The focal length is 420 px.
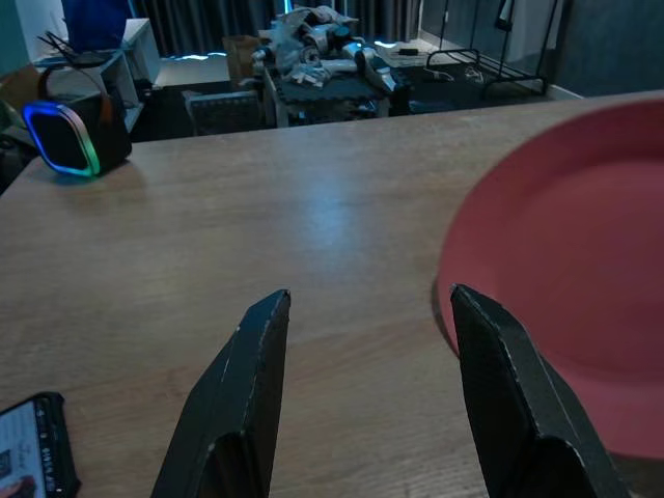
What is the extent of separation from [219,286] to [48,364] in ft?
0.401

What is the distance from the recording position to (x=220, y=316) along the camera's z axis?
31.3 cm

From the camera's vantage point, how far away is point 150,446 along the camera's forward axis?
23.3 cm

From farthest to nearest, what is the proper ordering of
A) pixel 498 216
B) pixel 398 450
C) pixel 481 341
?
pixel 498 216 > pixel 398 450 > pixel 481 341

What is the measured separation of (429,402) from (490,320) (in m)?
0.182

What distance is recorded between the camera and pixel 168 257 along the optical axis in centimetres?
37.7

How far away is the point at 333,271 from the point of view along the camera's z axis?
0.354 metres

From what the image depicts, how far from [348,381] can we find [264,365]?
0.640 feet

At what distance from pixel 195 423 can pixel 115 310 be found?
0.957 feet

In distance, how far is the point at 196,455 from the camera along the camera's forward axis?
0.212 ft

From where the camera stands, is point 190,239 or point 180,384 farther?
point 190,239

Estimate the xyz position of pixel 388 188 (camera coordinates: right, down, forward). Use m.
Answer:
(0.054, -0.067, 0.470)

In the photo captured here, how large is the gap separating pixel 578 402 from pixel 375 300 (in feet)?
0.830

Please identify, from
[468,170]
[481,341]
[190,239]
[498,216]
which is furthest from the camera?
[468,170]

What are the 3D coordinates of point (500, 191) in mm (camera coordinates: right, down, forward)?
(118, -43, 317)

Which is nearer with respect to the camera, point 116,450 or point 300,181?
point 116,450

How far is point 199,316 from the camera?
0.314m

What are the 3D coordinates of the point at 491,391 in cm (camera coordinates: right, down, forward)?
(2.9, 2.7, 8.2)

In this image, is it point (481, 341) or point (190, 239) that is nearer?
point (481, 341)

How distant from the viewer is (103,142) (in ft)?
1.654

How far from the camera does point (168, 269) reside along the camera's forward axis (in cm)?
36.2

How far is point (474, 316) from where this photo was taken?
9.3 centimetres

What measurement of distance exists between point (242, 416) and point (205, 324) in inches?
10.04
